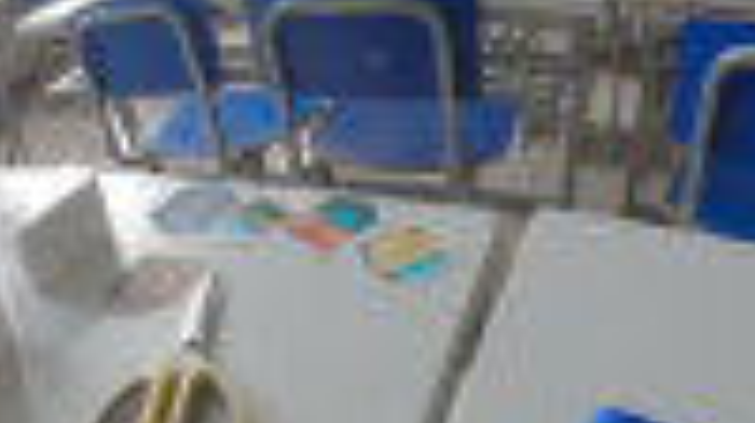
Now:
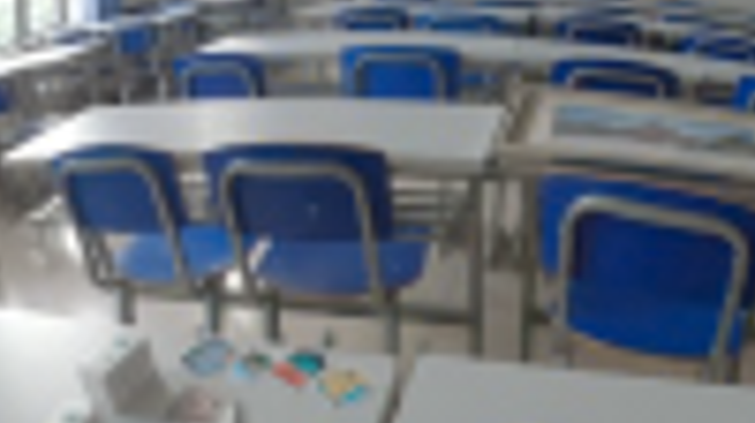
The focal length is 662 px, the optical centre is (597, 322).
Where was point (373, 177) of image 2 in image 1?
[457, 18]
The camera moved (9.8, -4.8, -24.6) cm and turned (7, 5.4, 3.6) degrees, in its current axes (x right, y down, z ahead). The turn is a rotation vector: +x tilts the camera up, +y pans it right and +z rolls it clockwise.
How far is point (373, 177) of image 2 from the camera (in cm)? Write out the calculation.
Match in image 1: (457, 18)
Lens distortion: too large to triangulate
Depth ≈ 108.7 cm
